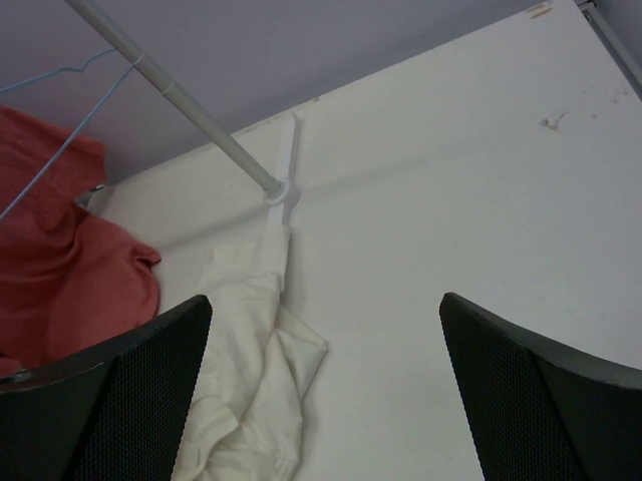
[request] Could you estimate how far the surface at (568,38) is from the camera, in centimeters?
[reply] 57.2 centimeters
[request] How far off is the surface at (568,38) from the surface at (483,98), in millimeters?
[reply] 147 millimeters
